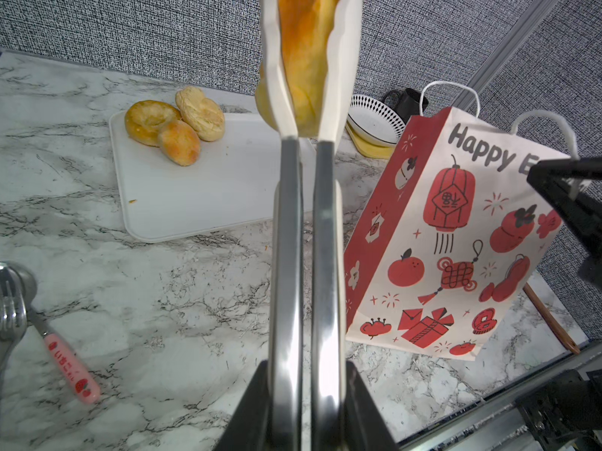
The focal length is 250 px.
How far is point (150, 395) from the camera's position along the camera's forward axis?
266 millimetres

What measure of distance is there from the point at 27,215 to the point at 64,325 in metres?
0.15

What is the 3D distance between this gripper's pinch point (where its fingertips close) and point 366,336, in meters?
0.23

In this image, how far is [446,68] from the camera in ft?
2.54

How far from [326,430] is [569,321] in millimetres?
814

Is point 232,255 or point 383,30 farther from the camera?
point 383,30

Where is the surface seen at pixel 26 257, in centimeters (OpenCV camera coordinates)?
(-32.3, 3.5, 29.7)

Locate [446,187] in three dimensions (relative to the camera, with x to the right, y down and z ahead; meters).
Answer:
(0.138, -0.034, 0.239)

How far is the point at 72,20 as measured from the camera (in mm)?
467

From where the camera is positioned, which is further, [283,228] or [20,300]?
[20,300]

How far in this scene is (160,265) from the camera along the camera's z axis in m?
0.34

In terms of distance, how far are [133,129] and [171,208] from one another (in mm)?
144

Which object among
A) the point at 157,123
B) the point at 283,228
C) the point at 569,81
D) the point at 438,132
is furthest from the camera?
the point at 569,81

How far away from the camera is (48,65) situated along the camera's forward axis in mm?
470

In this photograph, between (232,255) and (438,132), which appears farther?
(232,255)

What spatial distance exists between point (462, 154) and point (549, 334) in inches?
21.90

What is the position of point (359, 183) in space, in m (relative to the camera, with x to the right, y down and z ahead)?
(0.137, -0.090, 0.582)

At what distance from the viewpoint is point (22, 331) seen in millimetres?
260

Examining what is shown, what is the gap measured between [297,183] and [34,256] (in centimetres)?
38.6

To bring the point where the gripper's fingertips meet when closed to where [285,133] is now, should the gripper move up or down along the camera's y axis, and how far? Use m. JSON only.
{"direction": "up", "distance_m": 0.083}

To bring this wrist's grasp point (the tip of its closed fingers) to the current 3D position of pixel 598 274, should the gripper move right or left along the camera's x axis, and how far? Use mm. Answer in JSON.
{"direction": "right", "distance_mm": 186}

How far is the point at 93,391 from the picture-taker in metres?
0.25

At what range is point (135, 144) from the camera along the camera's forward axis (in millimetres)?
433

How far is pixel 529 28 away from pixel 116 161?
103.8cm

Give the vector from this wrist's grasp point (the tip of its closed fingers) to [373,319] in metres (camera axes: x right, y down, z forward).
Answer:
(0.083, 0.050, 0.195)

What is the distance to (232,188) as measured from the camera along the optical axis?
45.0 cm

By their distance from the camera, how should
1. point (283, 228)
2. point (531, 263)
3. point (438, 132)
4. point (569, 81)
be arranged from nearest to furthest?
point (283, 228) → point (438, 132) → point (531, 263) → point (569, 81)
